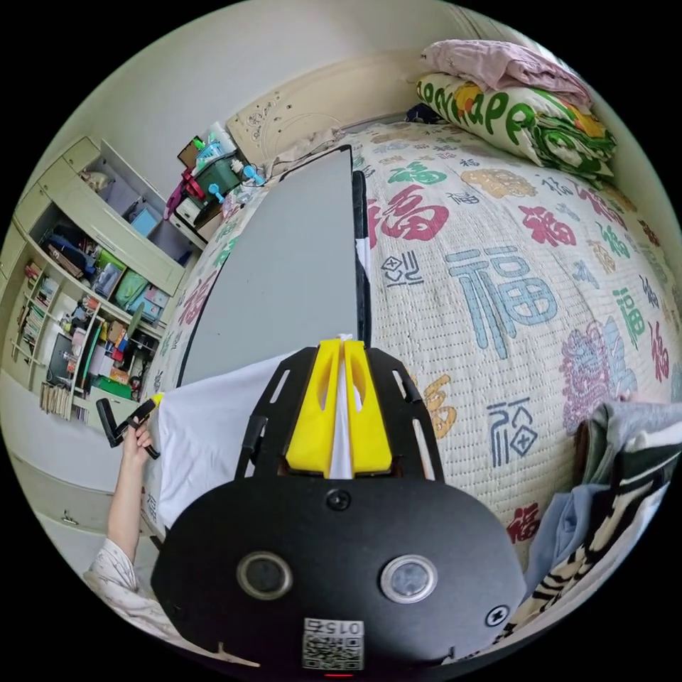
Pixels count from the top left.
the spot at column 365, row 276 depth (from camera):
43.2 centimeters
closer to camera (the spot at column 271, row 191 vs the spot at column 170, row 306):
the spot at column 271, row 191
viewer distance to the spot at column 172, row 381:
65.6 centimeters
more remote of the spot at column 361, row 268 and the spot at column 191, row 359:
the spot at column 191, row 359
